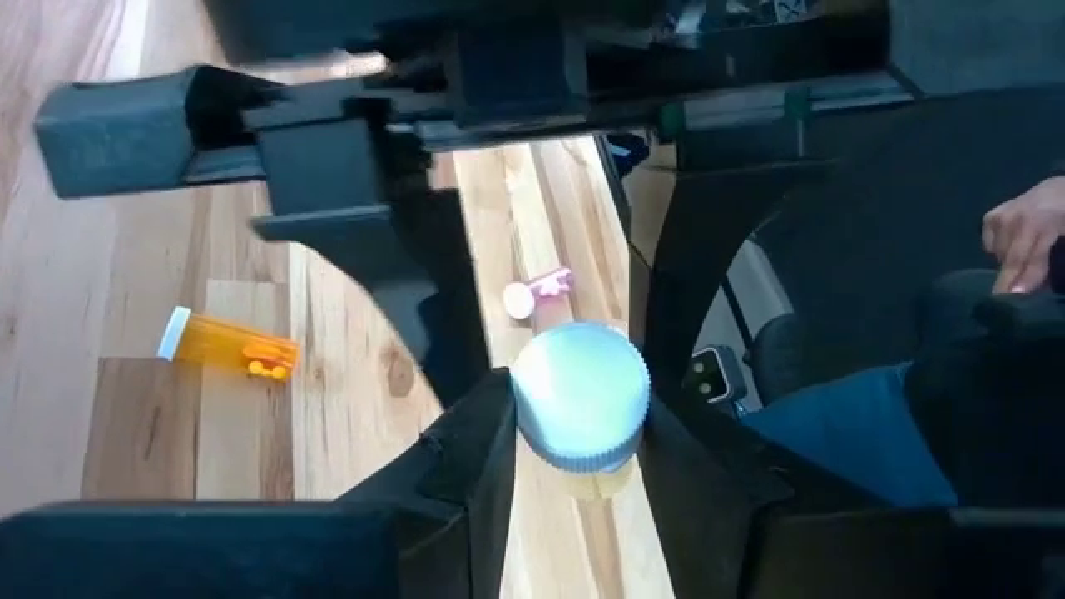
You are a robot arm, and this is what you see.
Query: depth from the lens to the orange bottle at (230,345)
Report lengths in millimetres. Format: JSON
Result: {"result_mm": 285}
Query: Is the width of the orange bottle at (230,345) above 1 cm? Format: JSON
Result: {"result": true}
